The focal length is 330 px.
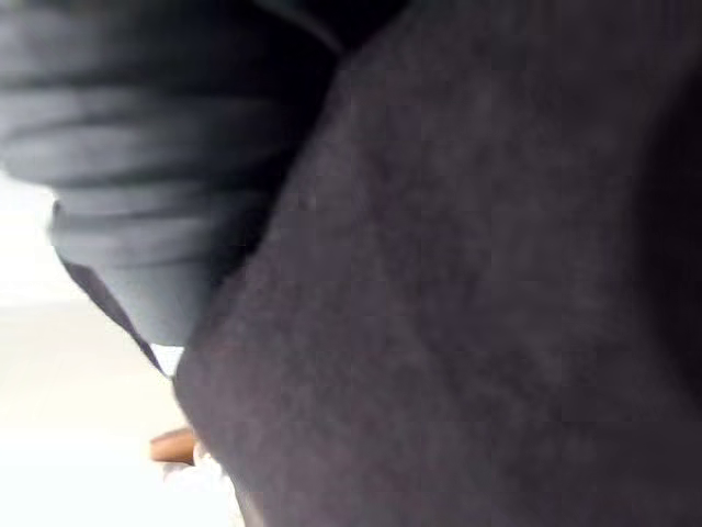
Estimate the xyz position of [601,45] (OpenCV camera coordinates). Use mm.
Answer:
(44, -40, 56)

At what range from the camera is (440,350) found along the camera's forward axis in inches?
2.84

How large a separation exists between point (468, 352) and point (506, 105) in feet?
0.164

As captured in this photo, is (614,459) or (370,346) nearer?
(614,459)

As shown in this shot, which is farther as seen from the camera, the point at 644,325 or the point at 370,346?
the point at 370,346

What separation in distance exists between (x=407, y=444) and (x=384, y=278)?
1.49 inches

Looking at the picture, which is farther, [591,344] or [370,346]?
[370,346]

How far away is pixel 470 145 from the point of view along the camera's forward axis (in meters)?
0.069

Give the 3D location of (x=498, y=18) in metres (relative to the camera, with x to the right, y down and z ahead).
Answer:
(0.030, -0.050, 0.064)

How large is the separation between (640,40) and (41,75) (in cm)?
11.8

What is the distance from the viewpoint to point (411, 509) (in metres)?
0.076

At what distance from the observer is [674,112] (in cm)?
5.1

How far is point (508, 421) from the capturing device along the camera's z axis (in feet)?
0.213

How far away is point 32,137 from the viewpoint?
3.24 inches

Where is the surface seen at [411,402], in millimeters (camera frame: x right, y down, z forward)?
(16, 28, 74)

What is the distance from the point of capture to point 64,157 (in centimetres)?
8.4

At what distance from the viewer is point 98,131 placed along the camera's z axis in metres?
0.080

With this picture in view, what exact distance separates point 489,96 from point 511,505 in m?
0.080

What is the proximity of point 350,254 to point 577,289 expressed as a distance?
0.154ft

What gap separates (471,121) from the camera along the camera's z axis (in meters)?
0.068

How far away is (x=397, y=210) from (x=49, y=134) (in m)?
0.088
